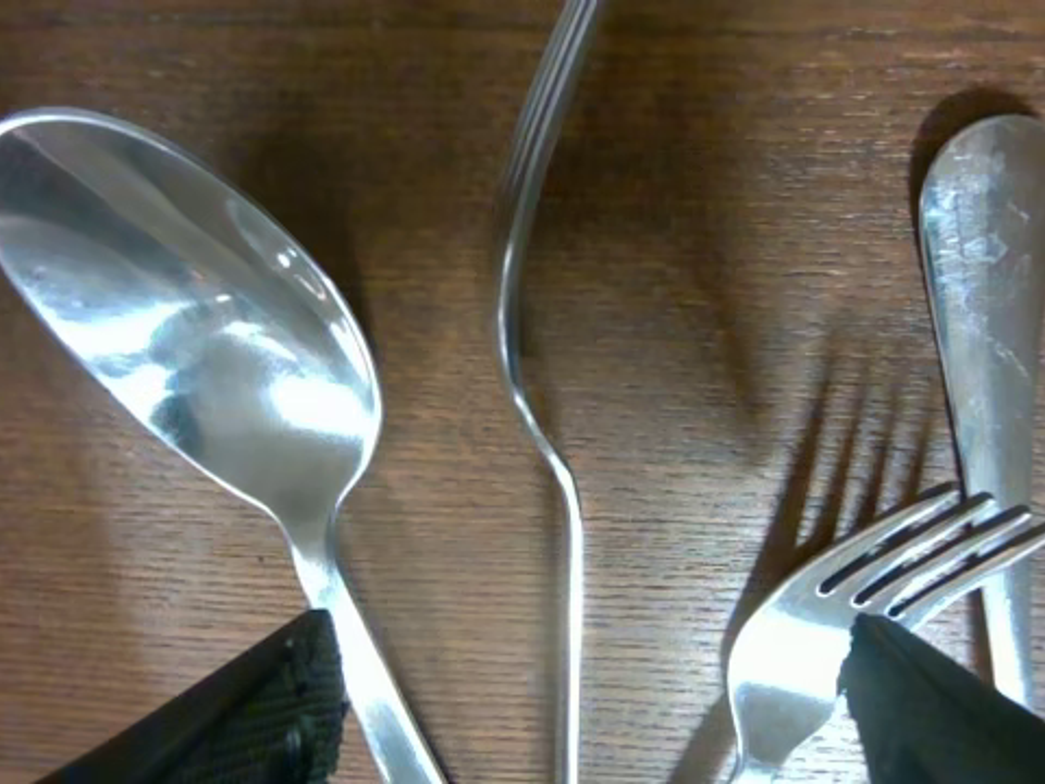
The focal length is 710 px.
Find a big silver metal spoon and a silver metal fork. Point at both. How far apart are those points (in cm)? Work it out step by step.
Big silver metal spoon: pixel (173, 286), depth ≈ 9.9 cm
Silver metal fork: pixel (898, 569), depth ≈ 12.0 cm
Gap across the image ≈ 12.0 cm
Depth gap = 12.0 − 9.9 = 2.1 cm
Straight-line distance = √(gap across the image² + depth gap²) = √(12.0² + 2.1²) = 12.2 cm
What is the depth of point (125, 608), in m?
0.130
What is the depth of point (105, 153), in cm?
9.0
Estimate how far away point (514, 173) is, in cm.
10.2
